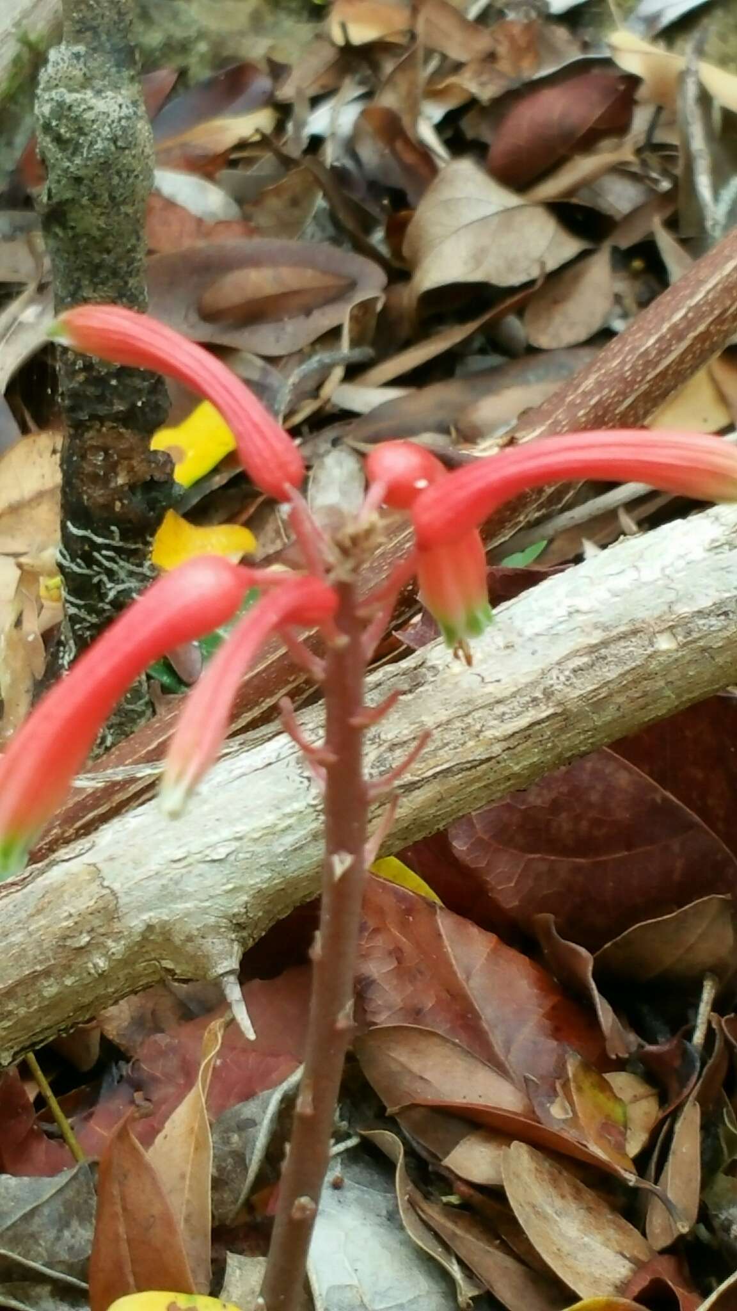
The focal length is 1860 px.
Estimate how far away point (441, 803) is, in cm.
28.9
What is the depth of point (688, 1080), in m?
0.290
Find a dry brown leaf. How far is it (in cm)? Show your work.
Pixel: (190, 1162)
Edge pixels: (196, 1288), (214, 1020)
Span in the image = √((214 − 196)² + (1288 − 1020)²) = 269 px
Actual span ≈ 3.9 cm
Depth = focal length × actual span ÷ span in the image = 1860 × 3.9 ÷ 269 = 27.0 cm
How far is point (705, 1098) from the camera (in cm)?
29.1
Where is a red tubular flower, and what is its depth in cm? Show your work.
Pixel: (198, 376)
Edge pixels: (80, 306), (303, 468)
Span in the image = √((303 − 80)² + (468 − 306)²) = 276 px
Actual span ≈ 3.1 cm
Depth = focal length × actual span ÷ span in the image = 1860 × 3.1 ÷ 276 = 20.9 cm
